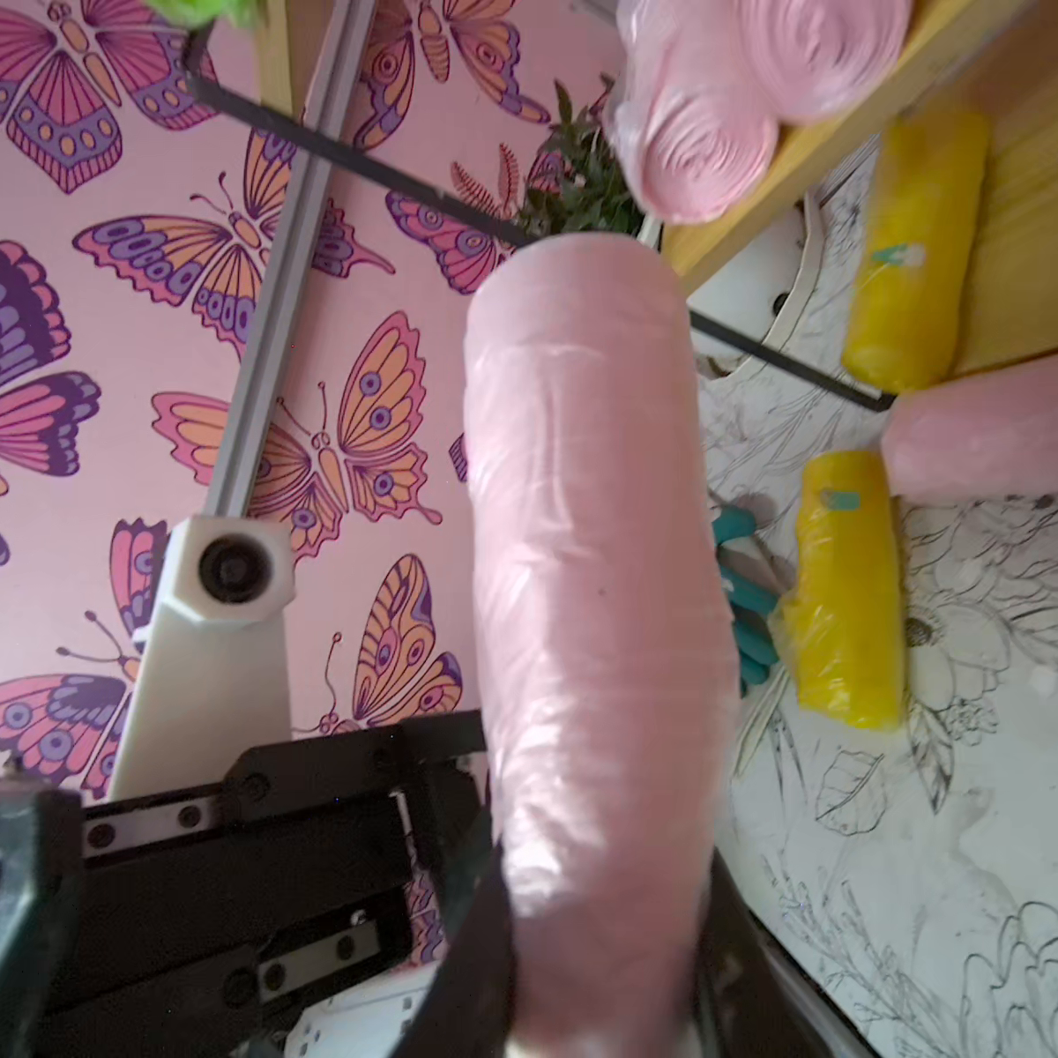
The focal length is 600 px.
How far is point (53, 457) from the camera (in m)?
0.500
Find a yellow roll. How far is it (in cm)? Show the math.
Position in the image: (929, 170)
Opposite edges: (866, 240), (968, 258)
Size in the image = √((968 - 866)² + (258 - 240)²) = 104 px
Physical size ≈ 5.2 cm
Distance = focal length · physical size / size in the image = 600 · 5.2 / 104 = 30.0 cm
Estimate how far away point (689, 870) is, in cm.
7.7
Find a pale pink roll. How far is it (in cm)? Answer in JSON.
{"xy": [600, 607], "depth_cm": 8.0}
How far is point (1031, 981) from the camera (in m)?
0.236
